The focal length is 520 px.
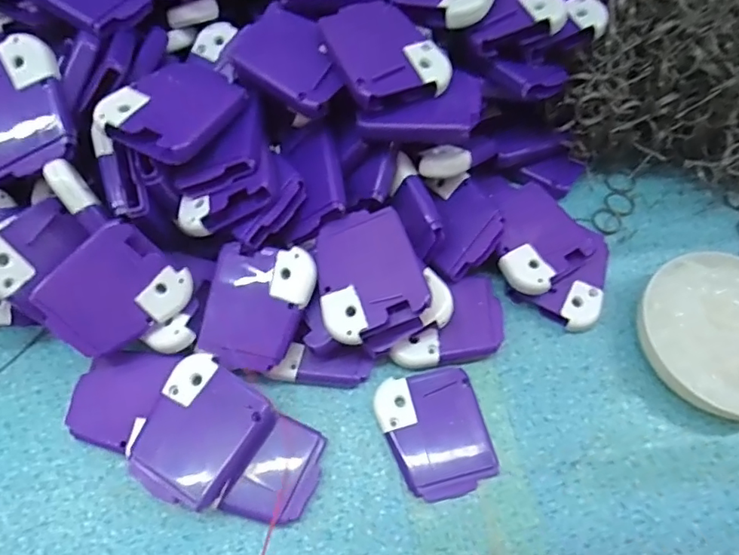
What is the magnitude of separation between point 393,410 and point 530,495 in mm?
78

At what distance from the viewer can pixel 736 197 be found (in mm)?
336

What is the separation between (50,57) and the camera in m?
0.257

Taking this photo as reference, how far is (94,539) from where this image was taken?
24.5cm

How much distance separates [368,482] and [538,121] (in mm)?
230

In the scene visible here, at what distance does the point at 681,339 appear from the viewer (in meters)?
0.271

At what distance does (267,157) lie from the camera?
0.888 ft

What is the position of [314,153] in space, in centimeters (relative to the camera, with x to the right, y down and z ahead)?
(-2.9, -6.6, 27.7)

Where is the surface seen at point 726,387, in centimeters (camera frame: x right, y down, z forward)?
(17.8, 5.5, 26.1)

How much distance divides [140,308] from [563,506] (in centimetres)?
22.7

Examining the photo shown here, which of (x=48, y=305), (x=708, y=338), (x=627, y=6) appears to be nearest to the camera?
(x=48, y=305)

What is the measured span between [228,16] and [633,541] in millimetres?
359

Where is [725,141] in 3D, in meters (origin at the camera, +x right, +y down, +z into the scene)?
(0.213, -0.081, 0.313)

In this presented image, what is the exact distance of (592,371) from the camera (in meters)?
0.285

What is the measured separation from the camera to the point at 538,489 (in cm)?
25.7

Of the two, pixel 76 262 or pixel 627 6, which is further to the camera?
pixel 627 6

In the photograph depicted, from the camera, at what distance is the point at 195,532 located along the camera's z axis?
0.246m

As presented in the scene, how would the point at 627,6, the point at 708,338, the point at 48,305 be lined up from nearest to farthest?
1. the point at 48,305
2. the point at 708,338
3. the point at 627,6

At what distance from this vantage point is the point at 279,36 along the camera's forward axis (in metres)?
0.274

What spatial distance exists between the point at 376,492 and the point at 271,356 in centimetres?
8.4

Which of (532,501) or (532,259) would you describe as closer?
(532,501)

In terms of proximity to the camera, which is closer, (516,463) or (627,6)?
(516,463)
